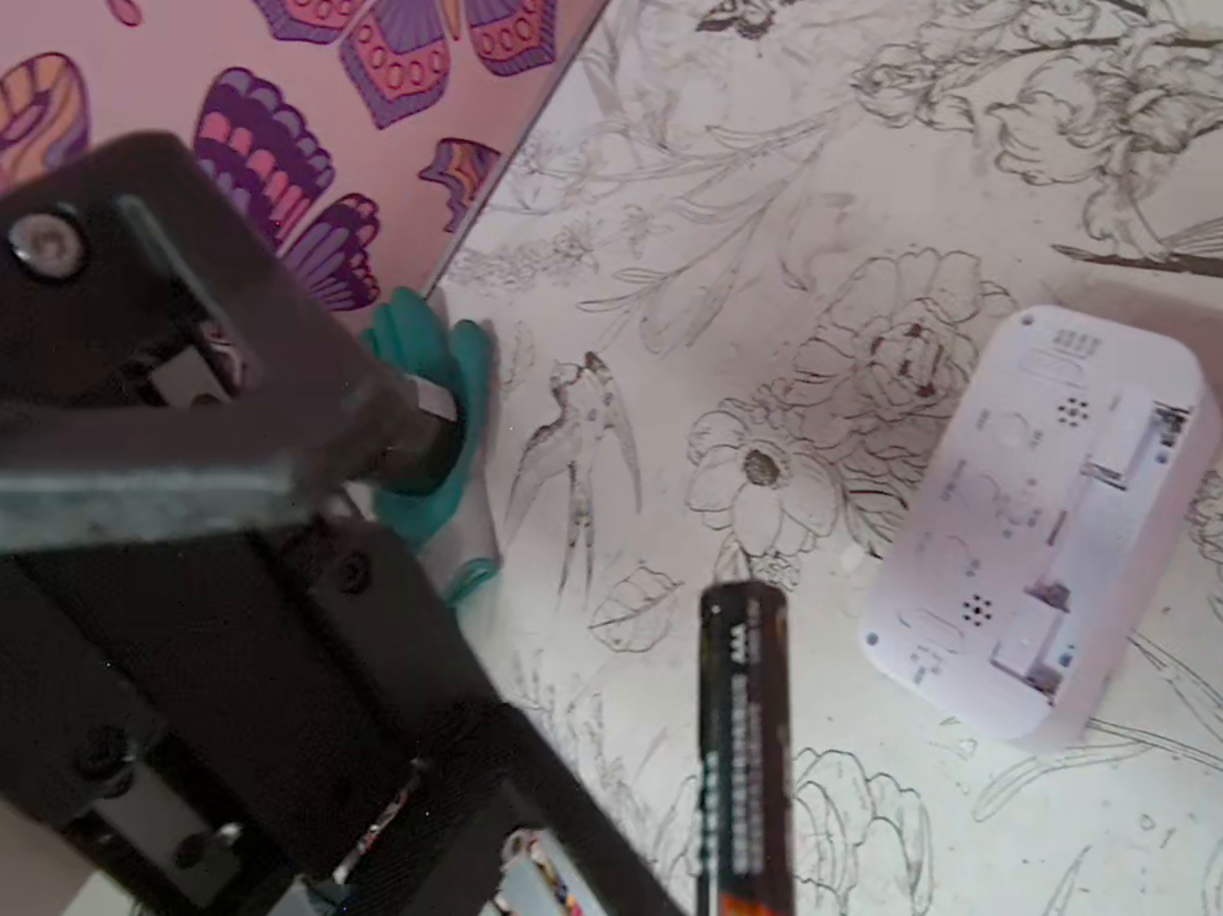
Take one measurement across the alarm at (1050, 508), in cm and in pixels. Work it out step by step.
Physical span ≈ 13.6 cm
Edges: (949, 715), (1138, 328)
Span in the image = √((1138 - 949)² + (715 - 328)²) = 431 px
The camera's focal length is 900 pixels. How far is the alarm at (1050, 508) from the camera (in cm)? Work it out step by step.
Depth = focal length × physical span / span in the image = 900 × 13.6 / 431 = 28.4 cm
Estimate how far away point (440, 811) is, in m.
0.178
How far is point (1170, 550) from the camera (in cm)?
31.2
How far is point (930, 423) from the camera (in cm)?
38.7
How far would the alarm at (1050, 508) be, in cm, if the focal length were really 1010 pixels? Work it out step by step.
Depth = focal length × physical span / span in the image = 1010 × 13.6 / 431 = 31.9 cm
